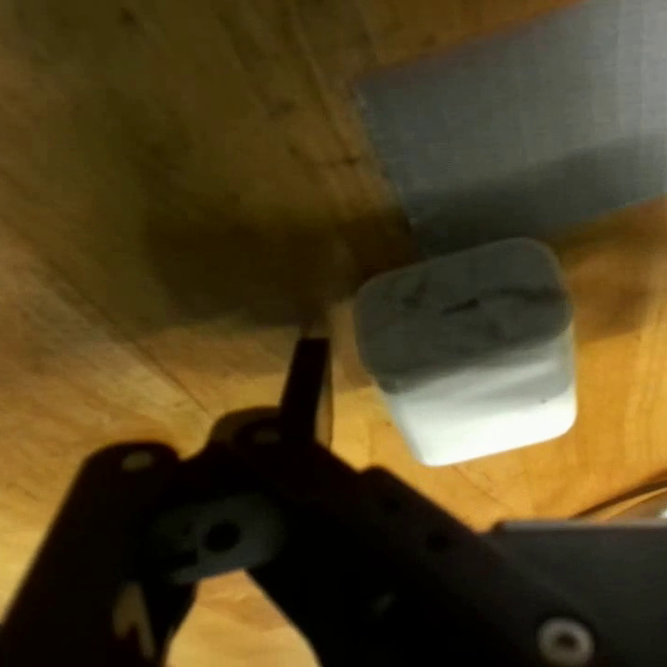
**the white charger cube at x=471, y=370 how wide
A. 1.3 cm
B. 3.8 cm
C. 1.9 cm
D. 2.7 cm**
B

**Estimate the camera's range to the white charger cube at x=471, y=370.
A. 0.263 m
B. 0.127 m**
B

